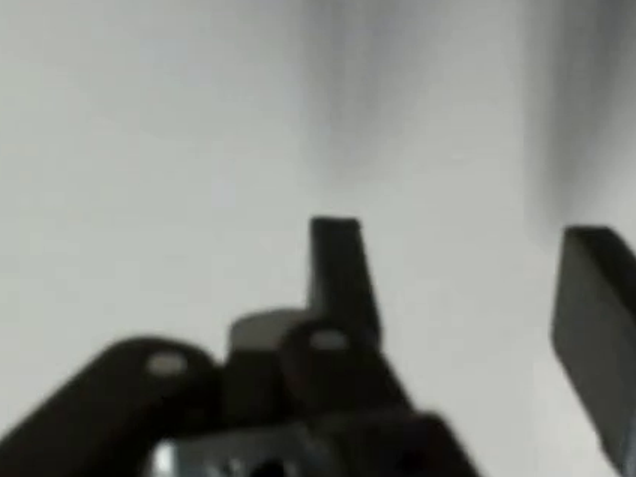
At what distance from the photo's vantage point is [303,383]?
119mm

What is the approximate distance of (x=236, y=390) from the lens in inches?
4.90

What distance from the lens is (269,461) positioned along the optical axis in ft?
0.394

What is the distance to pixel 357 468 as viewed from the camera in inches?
3.82
